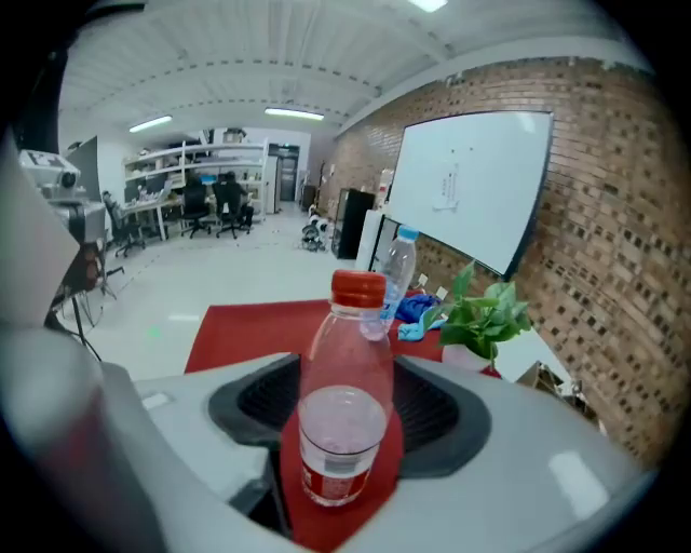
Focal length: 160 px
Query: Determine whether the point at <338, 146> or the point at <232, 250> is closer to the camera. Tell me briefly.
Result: The point at <232, 250>, I think.
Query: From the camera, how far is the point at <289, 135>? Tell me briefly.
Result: 3.65m, roughly.
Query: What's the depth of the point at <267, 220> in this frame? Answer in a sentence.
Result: I'd estimate 3.94m.
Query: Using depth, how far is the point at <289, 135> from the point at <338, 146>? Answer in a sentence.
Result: It comes to 1.58m.
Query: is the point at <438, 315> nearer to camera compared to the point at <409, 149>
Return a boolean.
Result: True
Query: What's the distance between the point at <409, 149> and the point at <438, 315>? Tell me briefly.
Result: 1.54m
